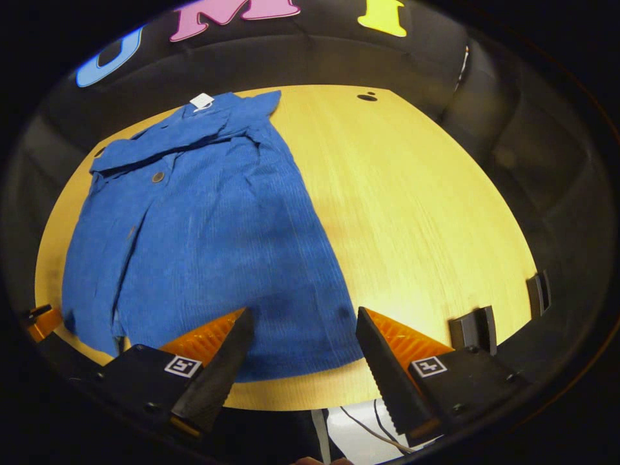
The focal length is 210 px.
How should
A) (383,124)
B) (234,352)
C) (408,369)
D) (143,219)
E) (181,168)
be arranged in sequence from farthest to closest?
(383,124)
(181,168)
(143,219)
(234,352)
(408,369)

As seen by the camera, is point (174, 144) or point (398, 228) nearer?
point (398, 228)

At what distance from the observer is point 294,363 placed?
0.409ft

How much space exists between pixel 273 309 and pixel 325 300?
0.136 ft

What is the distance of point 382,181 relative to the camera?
0.782ft

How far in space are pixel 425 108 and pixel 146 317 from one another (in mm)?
999

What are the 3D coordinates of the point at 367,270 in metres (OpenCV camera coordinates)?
(0.051, 0.039, 0.177)

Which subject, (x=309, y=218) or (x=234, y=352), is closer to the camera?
(x=234, y=352)

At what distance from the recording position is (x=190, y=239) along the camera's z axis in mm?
180

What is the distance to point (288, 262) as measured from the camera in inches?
6.70

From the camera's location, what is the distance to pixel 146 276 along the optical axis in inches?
5.99

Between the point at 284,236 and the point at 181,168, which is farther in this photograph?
the point at 181,168

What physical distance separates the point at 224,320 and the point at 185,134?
1.334ft

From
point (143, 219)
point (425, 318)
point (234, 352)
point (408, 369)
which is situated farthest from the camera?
point (143, 219)

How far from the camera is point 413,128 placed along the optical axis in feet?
1.105

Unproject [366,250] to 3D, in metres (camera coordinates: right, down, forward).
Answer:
(0.053, 0.019, 0.188)

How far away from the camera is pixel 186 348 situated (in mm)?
79

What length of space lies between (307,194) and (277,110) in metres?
0.298

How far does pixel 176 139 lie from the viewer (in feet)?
1.018

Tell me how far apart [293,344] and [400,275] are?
0.114 m

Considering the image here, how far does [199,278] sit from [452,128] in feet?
3.172

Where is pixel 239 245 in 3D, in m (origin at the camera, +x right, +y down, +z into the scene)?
(-0.064, 0.013, 0.179)

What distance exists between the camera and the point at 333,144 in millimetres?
284
